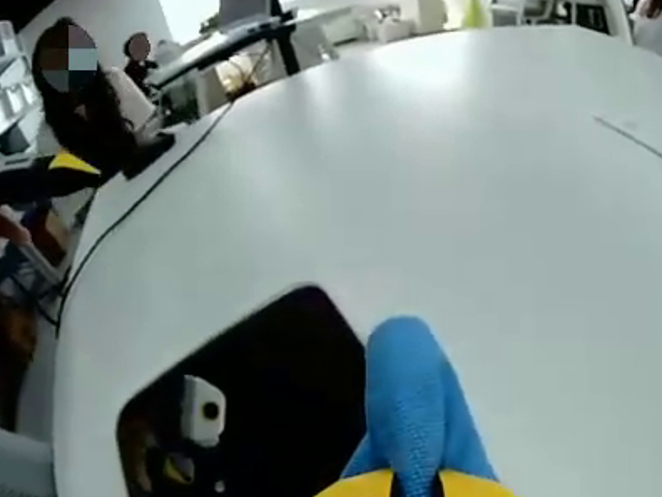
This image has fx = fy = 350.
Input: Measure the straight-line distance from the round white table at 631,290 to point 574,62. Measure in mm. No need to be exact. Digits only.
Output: 490
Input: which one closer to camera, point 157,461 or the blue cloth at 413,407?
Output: blue cloth at 413,407
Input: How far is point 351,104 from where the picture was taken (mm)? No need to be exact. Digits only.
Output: 396
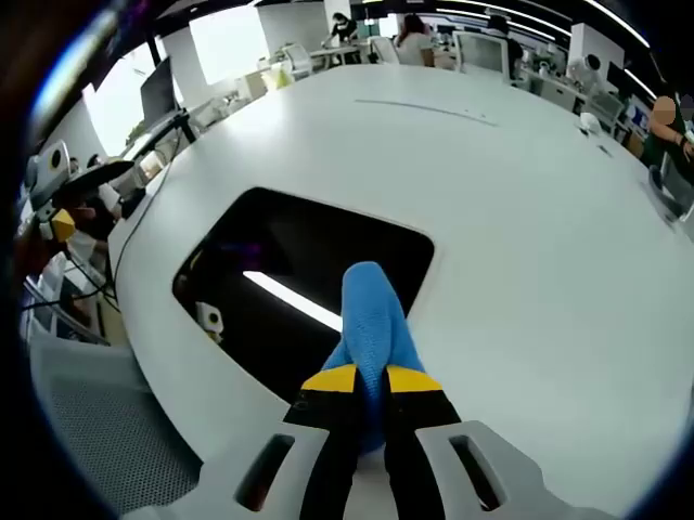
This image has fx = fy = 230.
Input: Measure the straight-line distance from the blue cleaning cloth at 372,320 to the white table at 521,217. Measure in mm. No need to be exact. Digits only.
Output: 183
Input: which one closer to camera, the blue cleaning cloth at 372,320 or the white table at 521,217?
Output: blue cleaning cloth
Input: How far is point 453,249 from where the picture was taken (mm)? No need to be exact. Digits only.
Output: 172
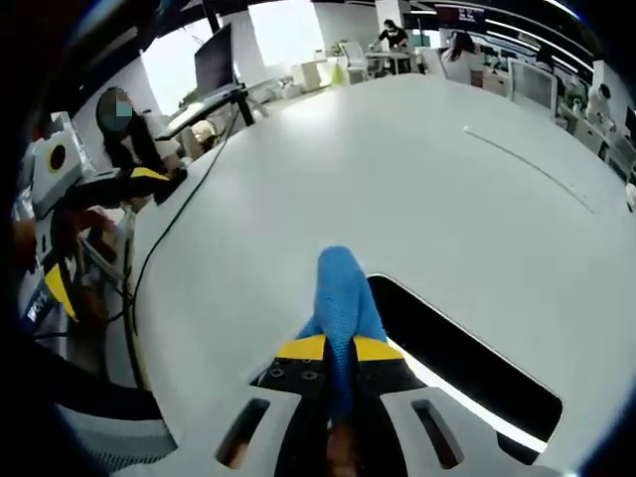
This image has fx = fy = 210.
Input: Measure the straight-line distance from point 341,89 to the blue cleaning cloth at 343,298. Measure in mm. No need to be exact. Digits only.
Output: 686
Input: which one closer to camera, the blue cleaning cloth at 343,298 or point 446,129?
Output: blue cleaning cloth at 343,298
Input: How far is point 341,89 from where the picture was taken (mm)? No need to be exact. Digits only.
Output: 550
